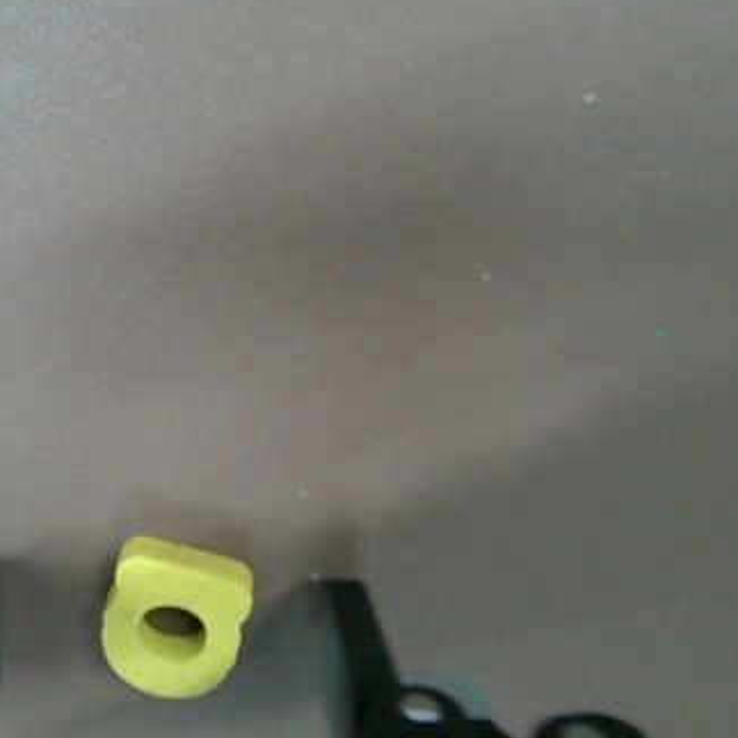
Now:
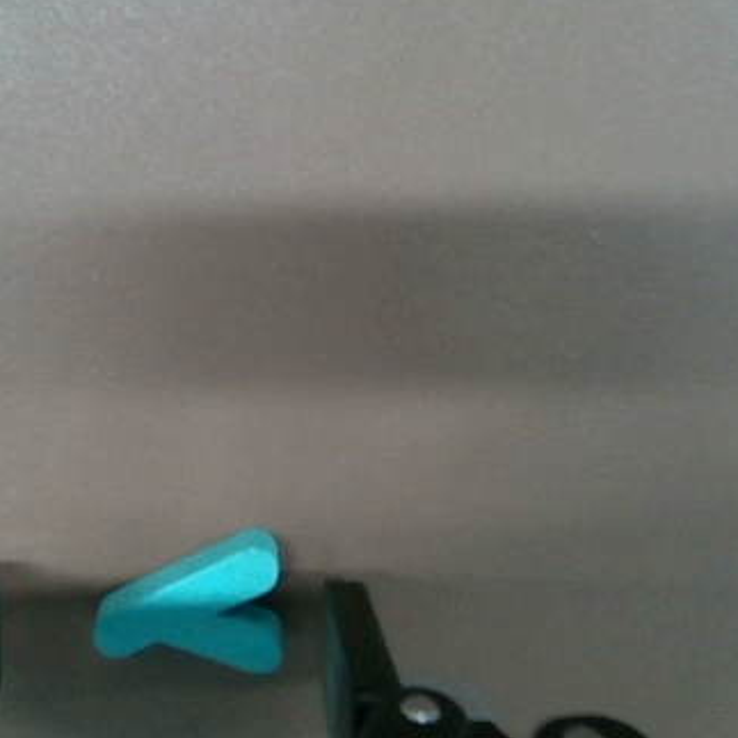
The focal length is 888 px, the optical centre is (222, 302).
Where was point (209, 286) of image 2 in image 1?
out of view
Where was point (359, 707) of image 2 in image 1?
on the gripper
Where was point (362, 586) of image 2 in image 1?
on the gripper
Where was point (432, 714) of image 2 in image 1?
on the gripper
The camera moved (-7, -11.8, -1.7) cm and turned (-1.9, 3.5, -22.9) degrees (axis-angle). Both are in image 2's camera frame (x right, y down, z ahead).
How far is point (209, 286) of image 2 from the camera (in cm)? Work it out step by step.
Match in image 1: out of view, so can't triangulate
Estimated depth ≈ 14.9 cm
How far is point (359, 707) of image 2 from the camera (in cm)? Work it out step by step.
Match in image 1: it moves with the camera, so can't triangulate
Estimated depth ≈ 11.9 cm
